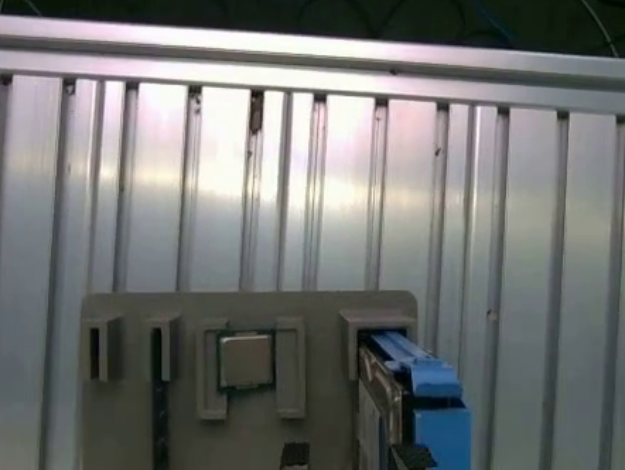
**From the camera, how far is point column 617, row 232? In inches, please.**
14.4

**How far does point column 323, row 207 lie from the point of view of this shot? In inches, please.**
14.2

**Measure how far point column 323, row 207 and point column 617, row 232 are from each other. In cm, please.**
19.5

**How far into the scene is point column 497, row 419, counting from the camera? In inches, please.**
14.0

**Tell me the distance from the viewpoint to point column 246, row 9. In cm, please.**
121.7

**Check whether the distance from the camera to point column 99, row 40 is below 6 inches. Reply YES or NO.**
NO

